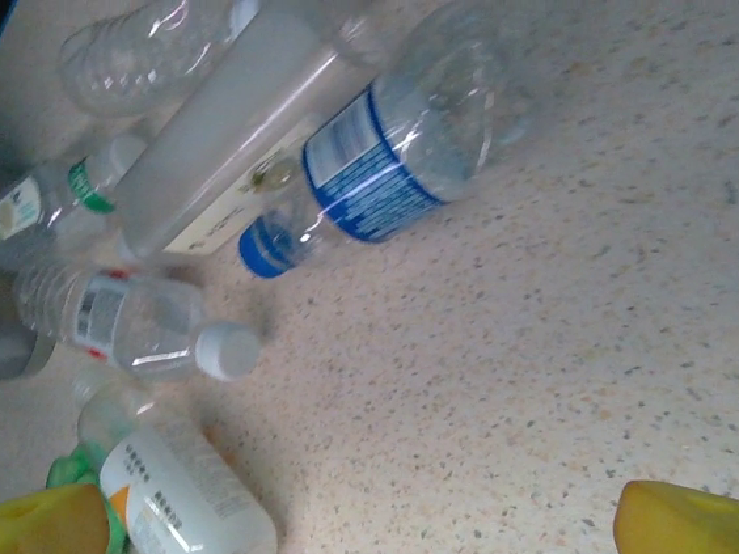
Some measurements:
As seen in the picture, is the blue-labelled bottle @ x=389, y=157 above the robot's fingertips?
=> Yes.
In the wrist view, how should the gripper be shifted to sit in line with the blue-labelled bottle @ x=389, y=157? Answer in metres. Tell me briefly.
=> 0.012 metres right and 0.043 metres up, then it's aligned.
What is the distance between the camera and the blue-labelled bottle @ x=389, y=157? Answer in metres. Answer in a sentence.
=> That's 0.186 metres.
